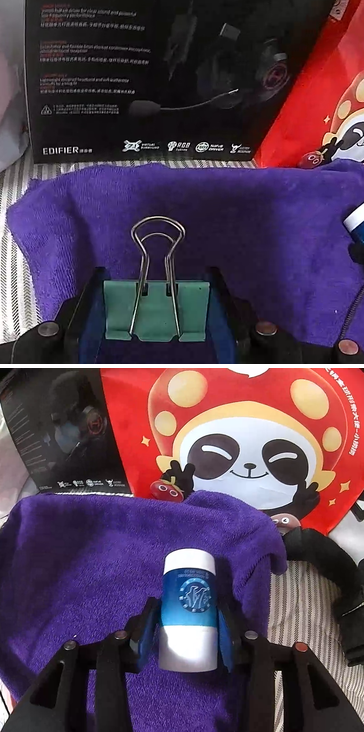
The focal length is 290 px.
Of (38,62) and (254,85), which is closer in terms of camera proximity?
(38,62)

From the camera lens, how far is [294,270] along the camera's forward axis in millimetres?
207

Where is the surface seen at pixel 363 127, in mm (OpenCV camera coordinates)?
(193, -61, 253)

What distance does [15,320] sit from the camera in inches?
5.21

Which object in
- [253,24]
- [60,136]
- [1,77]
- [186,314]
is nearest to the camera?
[186,314]

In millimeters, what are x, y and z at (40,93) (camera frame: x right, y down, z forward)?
(-91, -60, 164)

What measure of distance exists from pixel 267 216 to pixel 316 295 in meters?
0.078

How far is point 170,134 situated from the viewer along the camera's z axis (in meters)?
0.229

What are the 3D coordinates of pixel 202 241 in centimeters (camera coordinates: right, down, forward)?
(1.5, 4.2, 19.9)

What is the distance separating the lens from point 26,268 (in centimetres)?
15.6

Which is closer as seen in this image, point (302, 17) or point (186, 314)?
point (186, 314)

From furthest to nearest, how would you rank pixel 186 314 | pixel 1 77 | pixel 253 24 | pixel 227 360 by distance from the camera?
pixel 253 24
pixel 1 77
pixel 186 314
pixel 227 360

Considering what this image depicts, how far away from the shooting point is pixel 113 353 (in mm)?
130

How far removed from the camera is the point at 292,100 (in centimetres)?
22.8

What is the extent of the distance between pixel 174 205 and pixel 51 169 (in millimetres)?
103

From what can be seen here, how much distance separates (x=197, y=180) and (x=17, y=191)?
0.447 feet

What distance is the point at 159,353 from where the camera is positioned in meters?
0.141

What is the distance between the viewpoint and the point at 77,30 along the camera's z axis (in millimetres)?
141

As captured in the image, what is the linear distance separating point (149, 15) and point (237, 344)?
168 mm

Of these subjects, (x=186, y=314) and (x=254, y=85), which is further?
(x=254, y=85)

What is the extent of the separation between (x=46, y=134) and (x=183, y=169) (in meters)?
0.103

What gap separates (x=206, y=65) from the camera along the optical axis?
187 millimetres

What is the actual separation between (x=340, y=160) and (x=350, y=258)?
0.104 metres
